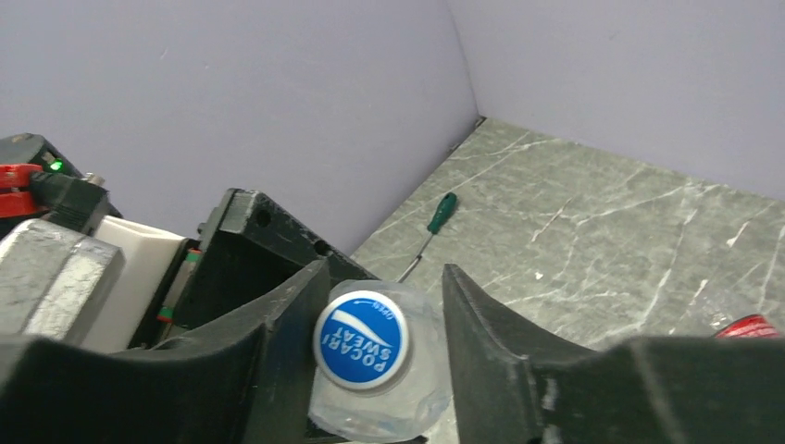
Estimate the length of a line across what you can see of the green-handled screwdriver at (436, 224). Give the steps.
Real span ≈ 16.6 cm
Endpoints: (412, 270), (454, 193)
Span in the image = √((454 − 412)² + (270 − 193)²) = 88 px
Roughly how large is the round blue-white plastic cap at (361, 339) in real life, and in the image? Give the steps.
Real span ≈ 2.8 cm
Endpoints: (361, 290), (361, 390)
Span in the image = 390 − 290 = 100 px
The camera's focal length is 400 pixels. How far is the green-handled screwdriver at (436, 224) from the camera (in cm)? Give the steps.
Distance from the camera = focal length × real span / span in the image = 400 × 16.6 / 88 = 75.5 cm
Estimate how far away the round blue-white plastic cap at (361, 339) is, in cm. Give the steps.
Distance from the camera = focal length × real span / span in the image = 400 × 2.8 / 100 = 11.2 cm
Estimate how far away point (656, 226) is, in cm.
59.0
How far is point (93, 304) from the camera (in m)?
0.11
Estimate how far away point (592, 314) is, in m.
0.55
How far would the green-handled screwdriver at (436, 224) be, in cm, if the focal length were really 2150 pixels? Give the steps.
Distance from the camera = focal length × real span / span in the image = 2150 × 16.6 / 88 = 405.6 cm
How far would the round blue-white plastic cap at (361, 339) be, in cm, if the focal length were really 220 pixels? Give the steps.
Distance from the camera = focal length × real span / span in the image = 220 × 2.8 / 100 = 6.2 cm
